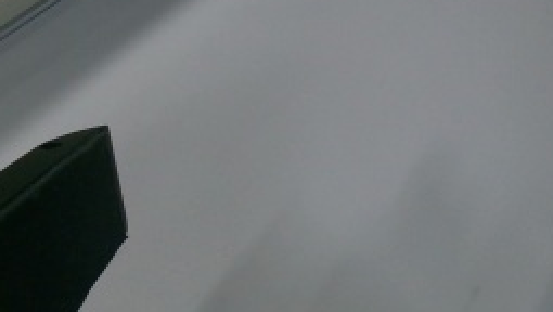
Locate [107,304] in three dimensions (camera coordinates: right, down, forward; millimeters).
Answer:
(-47, 42, 136)

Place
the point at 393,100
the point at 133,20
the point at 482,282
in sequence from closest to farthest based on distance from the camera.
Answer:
the point at 482,282
the point at 393,100
the point at 133,20

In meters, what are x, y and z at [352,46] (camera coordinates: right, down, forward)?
(0.029, -0.042, 0.178)

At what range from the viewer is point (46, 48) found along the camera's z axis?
0.190 metres

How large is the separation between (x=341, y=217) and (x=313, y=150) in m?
0.026

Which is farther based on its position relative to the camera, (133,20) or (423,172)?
(133,20)

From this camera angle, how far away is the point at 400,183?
0.481 feet

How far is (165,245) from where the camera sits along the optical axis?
14.3 centimetres

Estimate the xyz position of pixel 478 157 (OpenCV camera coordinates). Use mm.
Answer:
(66, 0, 149)

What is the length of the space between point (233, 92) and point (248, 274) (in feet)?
0.221

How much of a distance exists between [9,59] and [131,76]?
0.164 ft

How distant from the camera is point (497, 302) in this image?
12.5cm

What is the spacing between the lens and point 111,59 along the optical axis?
0.184 meters

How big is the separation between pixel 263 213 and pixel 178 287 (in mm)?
32

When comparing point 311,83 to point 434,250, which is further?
point 311,83

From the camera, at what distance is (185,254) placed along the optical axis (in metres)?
0.141

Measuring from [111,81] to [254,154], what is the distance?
6.4cm

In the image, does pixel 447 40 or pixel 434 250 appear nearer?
pixel 434 250

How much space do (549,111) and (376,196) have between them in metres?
0.070

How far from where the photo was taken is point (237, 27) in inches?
7.39

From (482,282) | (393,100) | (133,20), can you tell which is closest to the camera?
(482,282)

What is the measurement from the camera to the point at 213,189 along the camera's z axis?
151 mm

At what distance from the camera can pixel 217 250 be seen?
14.1 cm
